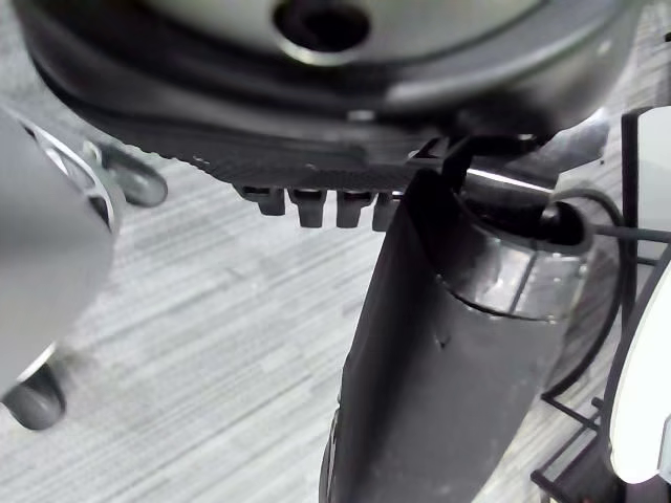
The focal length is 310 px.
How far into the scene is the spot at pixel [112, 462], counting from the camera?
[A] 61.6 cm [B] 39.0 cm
A
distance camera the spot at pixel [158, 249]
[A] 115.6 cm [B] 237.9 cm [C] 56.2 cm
C
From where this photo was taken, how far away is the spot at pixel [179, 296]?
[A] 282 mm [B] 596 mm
B
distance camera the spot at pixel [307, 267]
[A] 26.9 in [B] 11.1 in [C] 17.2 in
A
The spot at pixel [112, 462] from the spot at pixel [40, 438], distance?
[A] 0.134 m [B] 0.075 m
A
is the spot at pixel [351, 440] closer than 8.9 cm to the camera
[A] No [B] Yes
B
